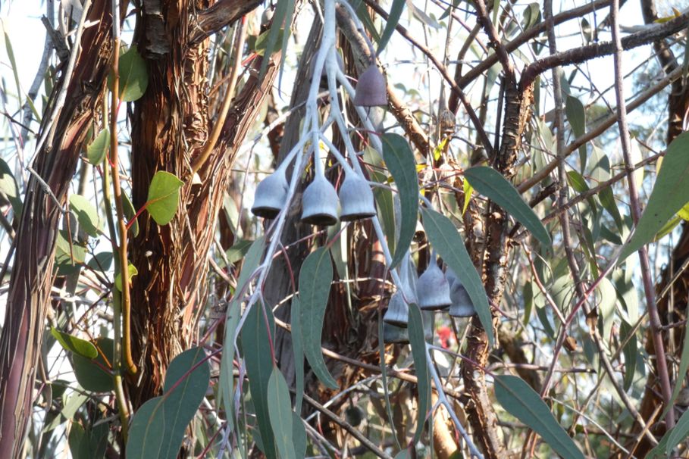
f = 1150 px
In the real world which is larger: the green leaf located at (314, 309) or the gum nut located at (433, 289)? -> green leaf
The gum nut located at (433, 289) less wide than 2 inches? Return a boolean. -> True
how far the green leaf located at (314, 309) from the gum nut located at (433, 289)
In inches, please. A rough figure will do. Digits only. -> 3
